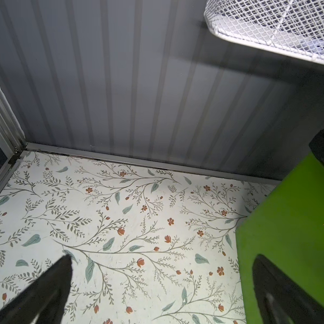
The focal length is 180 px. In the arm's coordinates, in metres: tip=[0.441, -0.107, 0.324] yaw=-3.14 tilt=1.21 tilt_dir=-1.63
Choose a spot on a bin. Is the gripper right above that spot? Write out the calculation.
Bin: at (323, 239)
Going straight down, the gripper lands at: (132, 318)
Error right in the image ≈ 0.215 m
Error up in the image ≈ 0.056 m
Image right, in the arm's axes = (cos(yaw), sin(yaw)) = (cos(-3.14), sin(-3.14)) = (-1.000, -0.002)
Image up, in the arm's axes = (-sin(yaw), cos(yaw)) = (0.002, -1.000)
Move = error right · image right + error up · image up = 0.215 · (-1.000, -0.002) + 0.056 · (0.002, -1.000) = (-0.215, -0.056) m
Target = tip + move = (0.441, -0.107) + (-0.215, -0.056) = (0.226, -0.163) m
Distance to move = √((-0.215)² + (-0.056)²) = 0.222 m
Lined up (within 0.02 m)? 0.222 ≥ 0.02, so no
